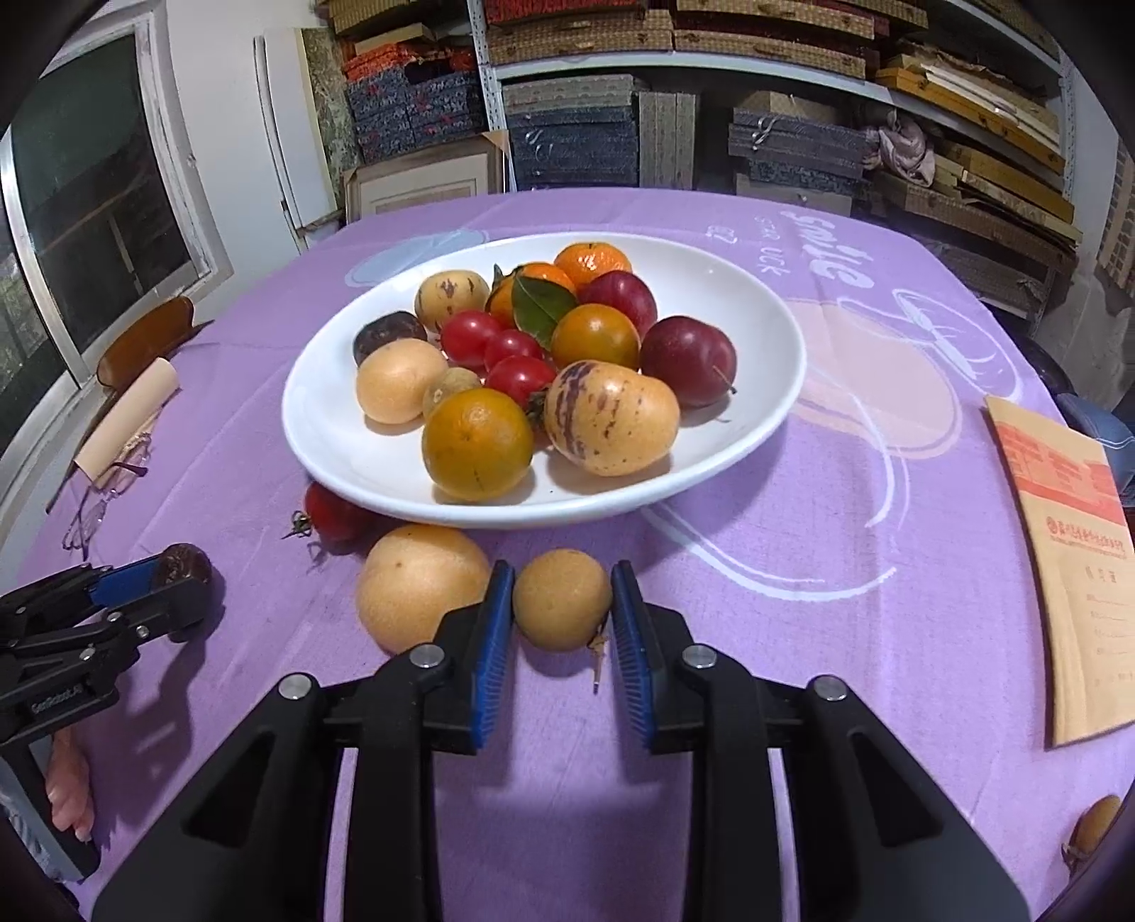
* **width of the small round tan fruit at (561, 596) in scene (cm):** 2.5
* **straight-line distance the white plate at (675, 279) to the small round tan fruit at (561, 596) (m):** 0.223
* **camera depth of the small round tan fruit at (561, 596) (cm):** 10.9
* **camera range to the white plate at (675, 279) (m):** 0.254
